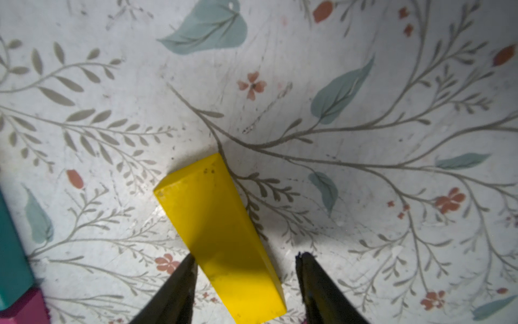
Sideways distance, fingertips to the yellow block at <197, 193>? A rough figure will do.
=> 1 inch left
